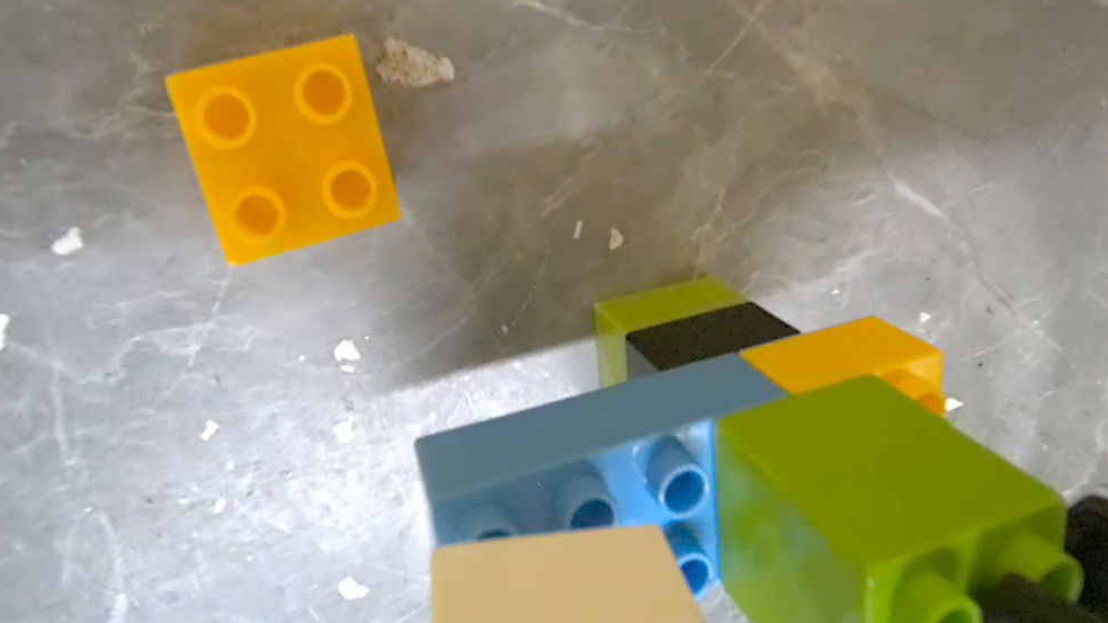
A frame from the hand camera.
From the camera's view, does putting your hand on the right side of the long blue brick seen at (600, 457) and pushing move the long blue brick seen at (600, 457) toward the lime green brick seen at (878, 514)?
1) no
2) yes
1) no
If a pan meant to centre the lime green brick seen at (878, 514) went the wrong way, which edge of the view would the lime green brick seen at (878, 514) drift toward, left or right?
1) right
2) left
1) right
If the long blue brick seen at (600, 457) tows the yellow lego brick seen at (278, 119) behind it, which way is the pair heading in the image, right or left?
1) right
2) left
1) right
